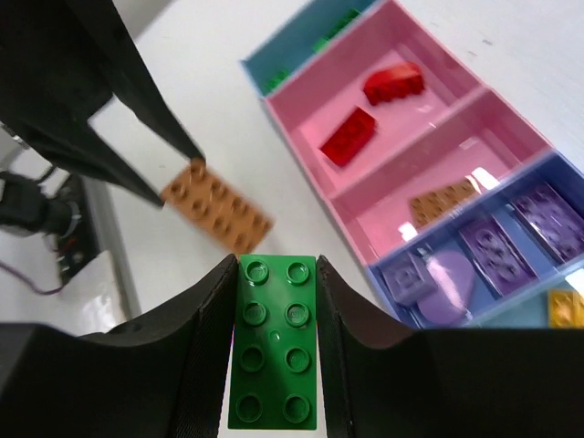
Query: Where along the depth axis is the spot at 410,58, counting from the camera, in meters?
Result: 0.406 m
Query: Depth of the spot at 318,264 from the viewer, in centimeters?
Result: 13.3 cm
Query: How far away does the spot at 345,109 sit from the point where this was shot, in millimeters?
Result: 431 mm
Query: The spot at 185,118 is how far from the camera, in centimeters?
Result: 57.3 cm
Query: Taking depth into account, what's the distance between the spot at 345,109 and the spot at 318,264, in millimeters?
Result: 339 mm
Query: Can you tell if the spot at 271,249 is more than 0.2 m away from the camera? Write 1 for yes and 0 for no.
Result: 1
